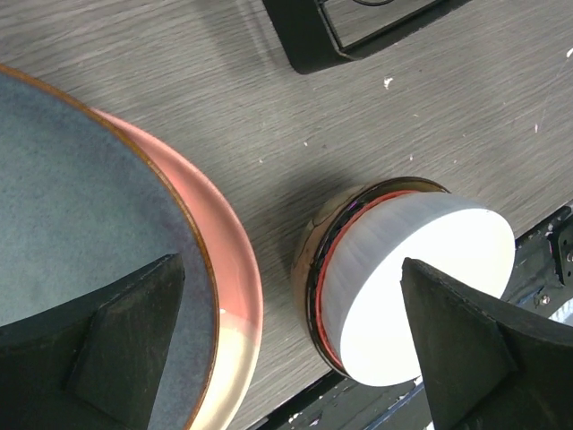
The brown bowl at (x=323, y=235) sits 207 mm from the camera.
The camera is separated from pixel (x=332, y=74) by 264 mm.
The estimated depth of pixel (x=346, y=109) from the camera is 273 mm.
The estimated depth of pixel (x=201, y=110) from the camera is 232 mm.
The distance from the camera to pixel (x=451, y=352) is 98 mm.
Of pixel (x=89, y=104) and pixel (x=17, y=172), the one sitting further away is pixel (x=89, y=104).
